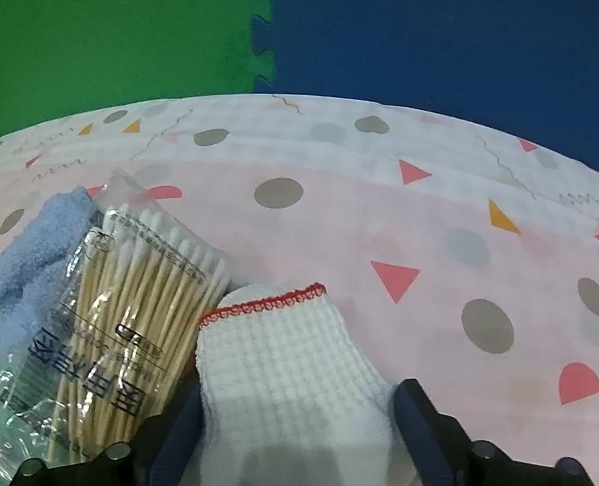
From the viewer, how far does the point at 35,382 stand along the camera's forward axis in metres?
0.08

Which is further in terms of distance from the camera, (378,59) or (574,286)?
(378,59)

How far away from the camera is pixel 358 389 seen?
102mm

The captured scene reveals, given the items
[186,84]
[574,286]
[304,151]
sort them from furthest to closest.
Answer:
[186,84] > [304,151] > [574,286]

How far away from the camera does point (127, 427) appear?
87 mm

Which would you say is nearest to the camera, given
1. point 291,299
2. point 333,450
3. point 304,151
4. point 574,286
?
point 333,450

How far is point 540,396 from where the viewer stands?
11.3 cm

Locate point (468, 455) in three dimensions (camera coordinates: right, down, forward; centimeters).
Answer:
(4.3, 5.1, 6.2)

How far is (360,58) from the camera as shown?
296mm

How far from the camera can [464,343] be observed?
136 millimetres

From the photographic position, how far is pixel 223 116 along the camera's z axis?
0.976ft

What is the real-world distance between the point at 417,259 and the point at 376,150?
113 mm

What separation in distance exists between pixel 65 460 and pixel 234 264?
0.406 ft

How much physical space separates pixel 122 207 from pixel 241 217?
86 mm

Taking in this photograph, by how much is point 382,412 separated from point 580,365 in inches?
5.05

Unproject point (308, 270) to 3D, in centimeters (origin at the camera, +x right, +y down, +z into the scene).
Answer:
(0.4, 1.4, 16.6)

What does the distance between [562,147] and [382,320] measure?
1.100 feet

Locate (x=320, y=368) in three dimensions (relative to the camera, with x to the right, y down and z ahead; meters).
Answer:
(0.007, 0.042, 0.105)

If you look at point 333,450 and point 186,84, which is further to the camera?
point 186,84

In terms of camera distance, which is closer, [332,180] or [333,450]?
[333,450]

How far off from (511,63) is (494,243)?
219mm

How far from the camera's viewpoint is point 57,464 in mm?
70

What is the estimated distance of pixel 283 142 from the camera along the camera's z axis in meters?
0.26
